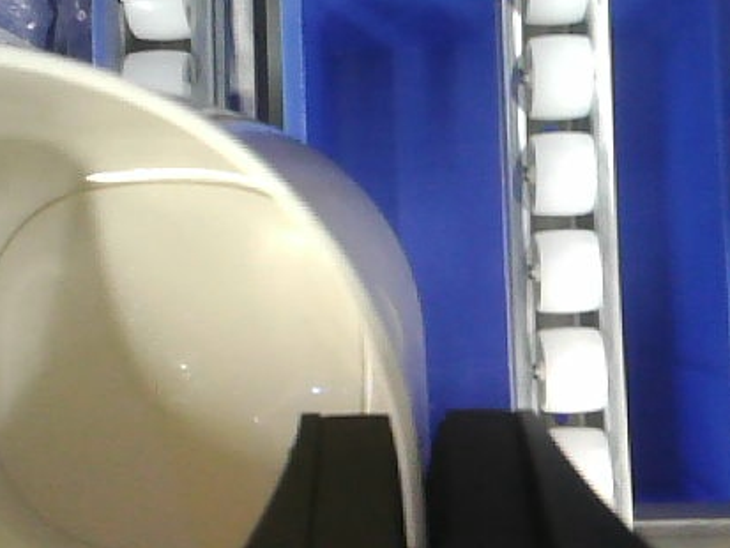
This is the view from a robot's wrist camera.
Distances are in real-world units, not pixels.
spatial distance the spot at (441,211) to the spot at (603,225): 50 cm
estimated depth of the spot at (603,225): 31 cm
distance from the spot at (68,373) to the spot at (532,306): 18 cm
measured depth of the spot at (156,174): 17 cm
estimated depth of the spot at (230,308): 17 cm
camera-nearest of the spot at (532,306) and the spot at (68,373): The spot at (68,373)
